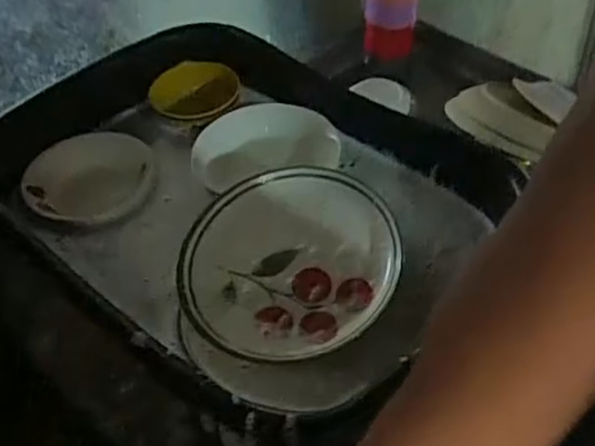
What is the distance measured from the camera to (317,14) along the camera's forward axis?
1.155 m

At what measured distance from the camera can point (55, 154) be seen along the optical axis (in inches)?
30.77

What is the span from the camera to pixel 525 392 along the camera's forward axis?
0.257 m

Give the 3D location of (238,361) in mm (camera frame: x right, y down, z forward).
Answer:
(-53, 123, 579)

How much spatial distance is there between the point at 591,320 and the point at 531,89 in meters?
0.691

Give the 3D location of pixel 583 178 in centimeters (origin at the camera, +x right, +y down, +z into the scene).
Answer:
(10.0, -1.6, 22.3)

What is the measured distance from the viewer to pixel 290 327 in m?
0.602

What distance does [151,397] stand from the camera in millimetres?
520

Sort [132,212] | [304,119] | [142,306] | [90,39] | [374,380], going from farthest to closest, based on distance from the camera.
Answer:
[90,39] > [304,119] > [132,212] > [142,306] > [374,380]

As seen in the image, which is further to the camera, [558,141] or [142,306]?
[142,306]

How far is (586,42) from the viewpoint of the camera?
1.690 m

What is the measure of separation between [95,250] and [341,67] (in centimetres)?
55.1

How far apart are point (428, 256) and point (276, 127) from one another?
268mm

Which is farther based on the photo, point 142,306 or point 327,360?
point 142,306

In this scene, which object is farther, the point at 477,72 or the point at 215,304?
the point at 477,72

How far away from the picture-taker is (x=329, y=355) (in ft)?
1.829

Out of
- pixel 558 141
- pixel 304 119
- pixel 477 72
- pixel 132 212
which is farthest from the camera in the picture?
pixel 477 72

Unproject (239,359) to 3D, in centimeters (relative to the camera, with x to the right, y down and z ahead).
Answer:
(-5.1, 12.1, 58.1)

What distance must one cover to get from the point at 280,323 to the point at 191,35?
40.6 cm

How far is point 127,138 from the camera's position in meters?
0.812

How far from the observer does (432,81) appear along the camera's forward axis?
1063 millimetres

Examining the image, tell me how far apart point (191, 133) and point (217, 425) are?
0.433 metres

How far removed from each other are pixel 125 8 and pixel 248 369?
23.57 inches
